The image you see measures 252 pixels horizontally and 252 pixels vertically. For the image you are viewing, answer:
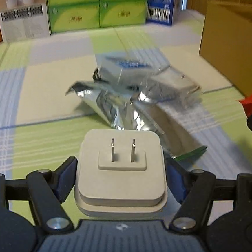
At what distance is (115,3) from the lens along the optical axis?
0.494 metres

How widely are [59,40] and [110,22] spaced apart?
0.490 feet

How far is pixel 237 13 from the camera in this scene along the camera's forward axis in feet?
1.276

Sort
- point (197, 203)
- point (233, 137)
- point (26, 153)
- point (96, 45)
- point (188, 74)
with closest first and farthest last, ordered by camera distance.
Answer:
1. point (197, 203)
2. point (26, 153)
3. point (233, 137)
4. point (188, 74)
5. point (96, 45)

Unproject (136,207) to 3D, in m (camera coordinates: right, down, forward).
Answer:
(0.006, 0.046, 0.116)

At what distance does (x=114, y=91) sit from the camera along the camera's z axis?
0.844ft

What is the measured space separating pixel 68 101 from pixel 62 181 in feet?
0.770

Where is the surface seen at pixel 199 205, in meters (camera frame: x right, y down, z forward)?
(0.027, 0.029, 0.073)

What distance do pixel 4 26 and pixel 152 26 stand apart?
401 millimetres

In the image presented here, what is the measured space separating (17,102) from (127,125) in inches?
7.65

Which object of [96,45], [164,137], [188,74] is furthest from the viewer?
[96,45]

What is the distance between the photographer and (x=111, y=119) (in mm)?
277

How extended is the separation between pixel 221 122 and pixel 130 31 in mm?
352

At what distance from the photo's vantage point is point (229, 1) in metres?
0.732

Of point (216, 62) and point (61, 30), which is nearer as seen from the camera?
point (216, 62)

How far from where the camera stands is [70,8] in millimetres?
469

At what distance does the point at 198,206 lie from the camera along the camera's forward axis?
7.2 centimetres

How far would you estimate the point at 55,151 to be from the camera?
26.1cm

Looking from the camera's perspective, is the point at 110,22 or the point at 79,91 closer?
the point at 79,91

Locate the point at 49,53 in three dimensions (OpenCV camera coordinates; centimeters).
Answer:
(-16.9, -15.9, 43.7)

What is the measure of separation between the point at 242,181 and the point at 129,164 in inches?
2.50

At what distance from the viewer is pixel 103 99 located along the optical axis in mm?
264

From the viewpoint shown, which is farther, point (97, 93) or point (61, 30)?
point (61, 30)
